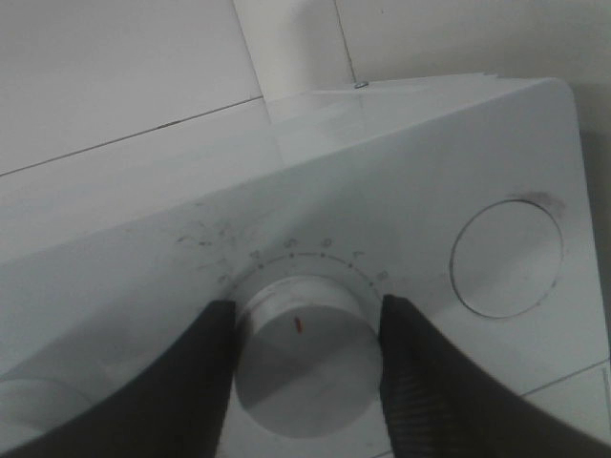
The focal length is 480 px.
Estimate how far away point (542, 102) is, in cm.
12.8
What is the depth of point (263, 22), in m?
0.65
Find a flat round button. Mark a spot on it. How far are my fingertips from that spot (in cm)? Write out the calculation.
Where the fingertips would meet: pixel (306, 334), depth ≈ 12.0 cm
Flat round button: pixel (505, 260), depth ≈ 13.5 cm
Ahead = object depth − fingertip depth = 13.5 − 12.0 = 1.5 cm
Right of the fingertips ≈ 5.6 cm
Down from the fingertips ≈ -1.7 cm
Total distance = √(ahead² + right² + down²) = √(1.5² + 5.6² + (-1.7)²) = 6.0 cm
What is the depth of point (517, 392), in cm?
14.7
